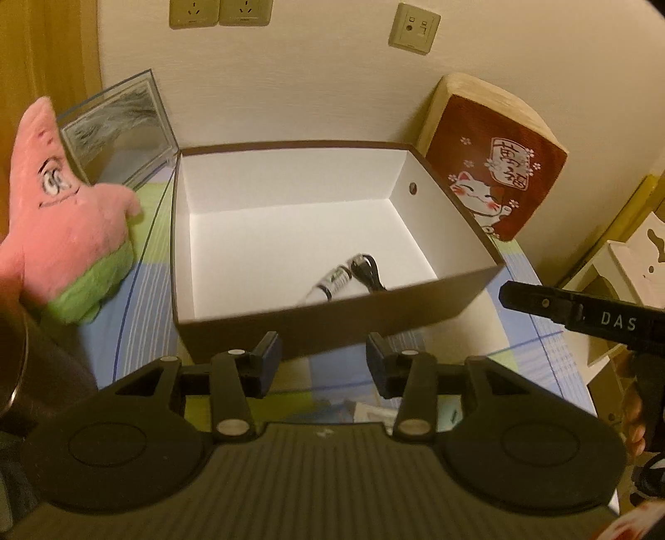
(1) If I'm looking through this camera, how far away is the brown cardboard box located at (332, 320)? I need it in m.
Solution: 0.268 m
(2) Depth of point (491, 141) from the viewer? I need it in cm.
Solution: 40.9 cm
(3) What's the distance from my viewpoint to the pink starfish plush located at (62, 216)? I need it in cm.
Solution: 21.8 cm
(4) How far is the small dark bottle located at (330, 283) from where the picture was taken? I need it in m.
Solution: 0.372 m
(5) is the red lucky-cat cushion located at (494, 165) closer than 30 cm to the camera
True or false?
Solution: false
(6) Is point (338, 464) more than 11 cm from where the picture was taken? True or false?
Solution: false
